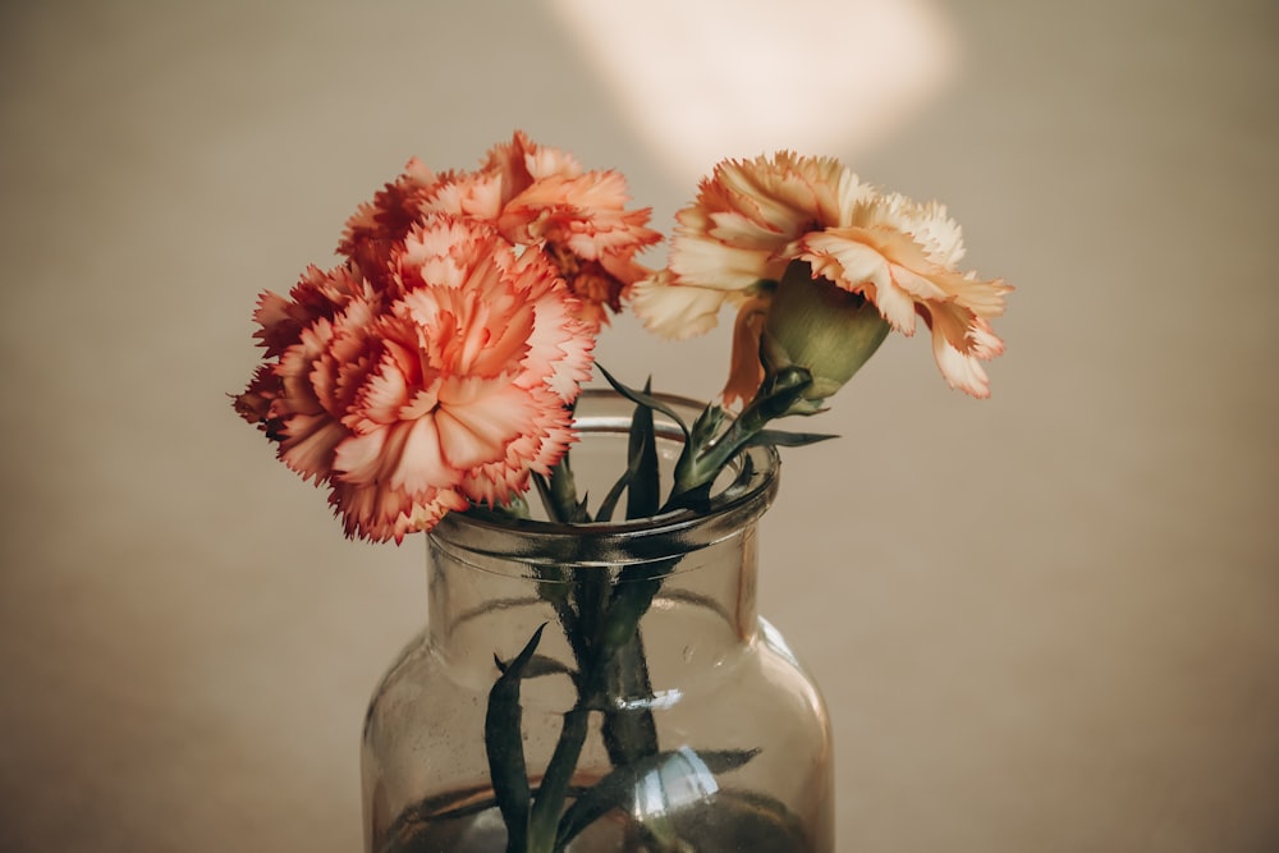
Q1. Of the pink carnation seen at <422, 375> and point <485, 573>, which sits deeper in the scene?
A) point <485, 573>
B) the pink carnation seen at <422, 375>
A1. A

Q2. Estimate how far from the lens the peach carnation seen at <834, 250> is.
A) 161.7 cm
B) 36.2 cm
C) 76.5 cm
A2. B

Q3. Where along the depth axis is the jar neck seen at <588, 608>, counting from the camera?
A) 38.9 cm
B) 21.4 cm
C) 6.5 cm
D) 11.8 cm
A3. A

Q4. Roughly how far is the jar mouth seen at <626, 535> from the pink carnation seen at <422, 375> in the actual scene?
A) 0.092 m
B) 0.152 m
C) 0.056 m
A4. C

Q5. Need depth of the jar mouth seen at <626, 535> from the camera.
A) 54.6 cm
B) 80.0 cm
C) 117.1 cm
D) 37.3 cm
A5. D

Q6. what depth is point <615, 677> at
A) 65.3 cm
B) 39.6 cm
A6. B

